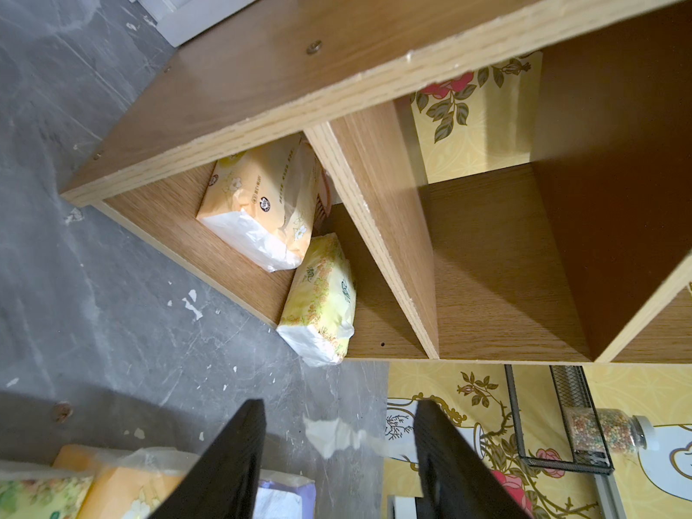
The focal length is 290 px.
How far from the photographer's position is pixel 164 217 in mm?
203

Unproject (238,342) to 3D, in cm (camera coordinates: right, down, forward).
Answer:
(-10.7, 7.6, 28.5)

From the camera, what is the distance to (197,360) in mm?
240

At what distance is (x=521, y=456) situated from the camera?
604mm

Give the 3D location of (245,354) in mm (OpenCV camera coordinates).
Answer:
(-102, 89, 292)

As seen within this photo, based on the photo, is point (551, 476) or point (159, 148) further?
point (551, 476)

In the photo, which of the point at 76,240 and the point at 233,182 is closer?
the point at 76,240

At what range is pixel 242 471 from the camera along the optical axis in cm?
7.7

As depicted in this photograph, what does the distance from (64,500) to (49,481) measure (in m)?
0.010

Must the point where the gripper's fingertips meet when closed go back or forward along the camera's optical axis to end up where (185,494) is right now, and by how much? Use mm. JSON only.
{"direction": "back", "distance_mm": 38}

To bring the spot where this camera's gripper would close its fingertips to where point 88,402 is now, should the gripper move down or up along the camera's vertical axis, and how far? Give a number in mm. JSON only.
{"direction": "down", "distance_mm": 31}

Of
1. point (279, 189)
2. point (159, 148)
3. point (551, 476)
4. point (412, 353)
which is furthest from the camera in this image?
point (551, 476)

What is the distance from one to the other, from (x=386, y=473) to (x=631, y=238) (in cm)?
69.0

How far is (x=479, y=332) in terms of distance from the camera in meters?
0.336

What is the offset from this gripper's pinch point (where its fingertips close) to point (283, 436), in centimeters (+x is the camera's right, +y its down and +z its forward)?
(-6.8, 14.2, 23.9)

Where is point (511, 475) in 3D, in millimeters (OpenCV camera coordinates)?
(337, 413, 618)

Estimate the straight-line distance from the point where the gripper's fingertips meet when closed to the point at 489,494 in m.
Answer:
0.048

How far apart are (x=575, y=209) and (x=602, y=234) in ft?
0.183

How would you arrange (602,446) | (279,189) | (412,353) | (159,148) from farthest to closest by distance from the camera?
(602,446) → (412,353) → (279,189) → (159,148)

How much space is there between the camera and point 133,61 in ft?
0.694

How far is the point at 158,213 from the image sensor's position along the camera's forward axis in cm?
19.9

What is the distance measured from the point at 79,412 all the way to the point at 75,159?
14.3 cm

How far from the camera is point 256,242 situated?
0.779 ft

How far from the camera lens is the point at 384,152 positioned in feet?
0.636

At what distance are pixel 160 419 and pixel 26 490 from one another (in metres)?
0.097

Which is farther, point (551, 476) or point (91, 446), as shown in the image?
point (551, 476)

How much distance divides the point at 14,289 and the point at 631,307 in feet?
1.228
